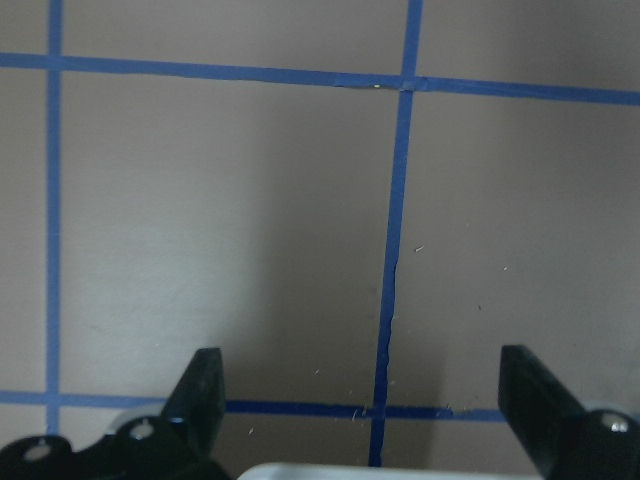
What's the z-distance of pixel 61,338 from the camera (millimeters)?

It's 336 mm away.

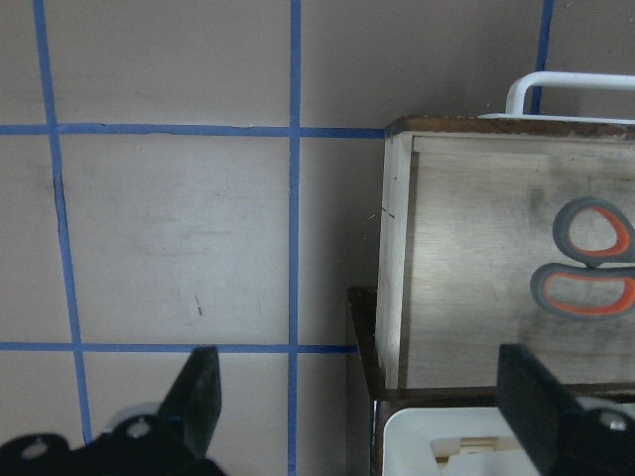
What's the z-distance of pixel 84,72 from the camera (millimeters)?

It's 445 mm away.

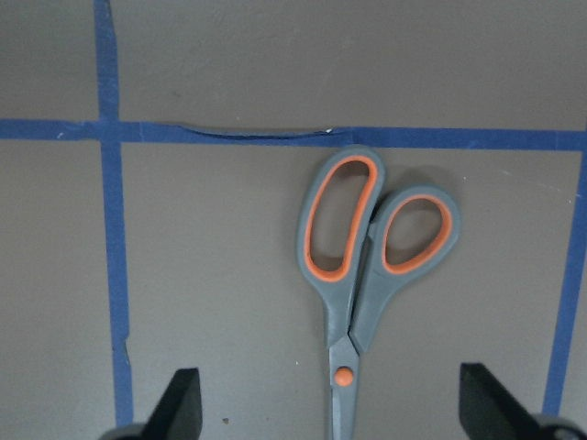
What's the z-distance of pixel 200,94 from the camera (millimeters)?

It's 203 mm away.

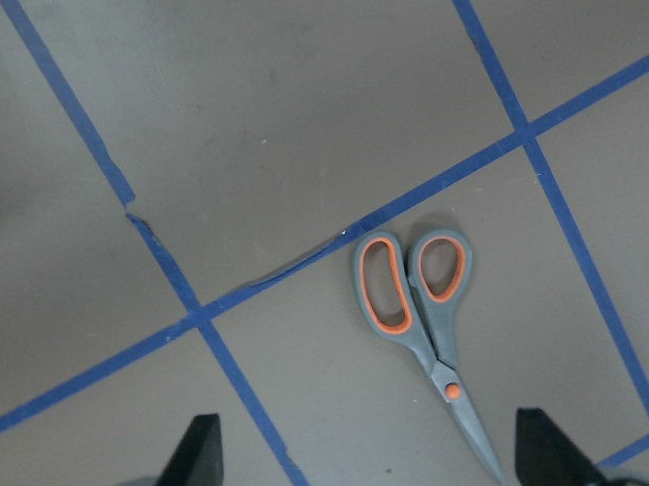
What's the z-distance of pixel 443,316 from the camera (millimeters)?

It's 308 mm away.

